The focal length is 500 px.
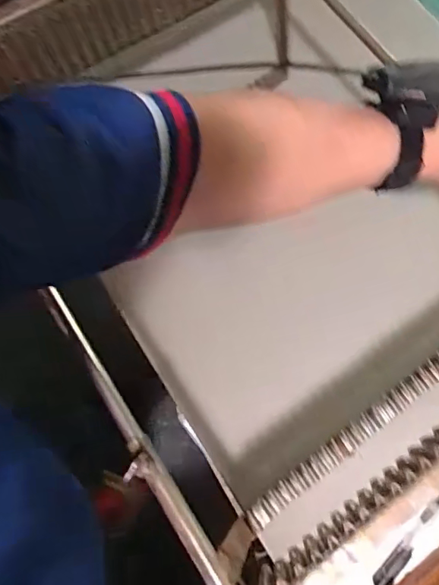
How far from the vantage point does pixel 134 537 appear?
116.6cm

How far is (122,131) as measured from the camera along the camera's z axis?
0.287 meters

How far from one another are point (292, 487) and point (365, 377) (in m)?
0.148

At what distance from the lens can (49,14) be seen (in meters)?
0.511

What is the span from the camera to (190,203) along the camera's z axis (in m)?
0.337

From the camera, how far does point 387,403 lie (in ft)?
1.841

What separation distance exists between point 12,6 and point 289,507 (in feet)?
1.843

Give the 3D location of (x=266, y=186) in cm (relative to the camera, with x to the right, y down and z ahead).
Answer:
(3.4, -6.9, 32.1)

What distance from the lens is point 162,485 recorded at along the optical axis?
389 millimetres

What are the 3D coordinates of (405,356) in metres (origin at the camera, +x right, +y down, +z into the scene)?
(0.227, 0.076, 0.573)

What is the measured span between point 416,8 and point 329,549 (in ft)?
2.820

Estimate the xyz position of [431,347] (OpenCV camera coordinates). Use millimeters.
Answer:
(259, 67, 568)

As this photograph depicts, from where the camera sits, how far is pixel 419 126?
0.332m

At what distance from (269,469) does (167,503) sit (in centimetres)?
19.9

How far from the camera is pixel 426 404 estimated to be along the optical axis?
549mm

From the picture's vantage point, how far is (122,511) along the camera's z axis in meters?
1.188
